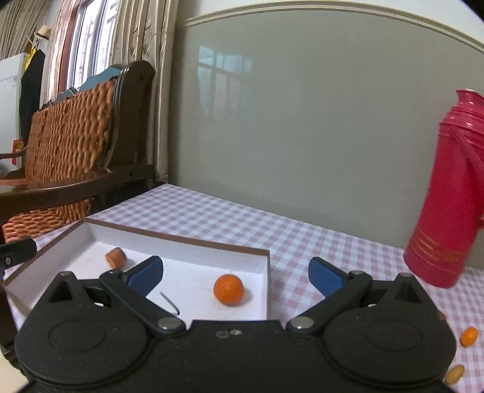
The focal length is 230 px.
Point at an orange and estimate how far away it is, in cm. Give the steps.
Location: (229, 287)
Endpoints: (215, 282), (243, 296)
Span in the image = sqrt((243 - 215)**2 + (296 - 282)**2) = 31 px
Real span ~ 3.8 cm
Distance = focal length * real span / span in the image = 230 * 3.8 / 31 = 28.2 cm
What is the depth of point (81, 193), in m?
0.45
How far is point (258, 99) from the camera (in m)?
0.52
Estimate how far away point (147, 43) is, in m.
0.56
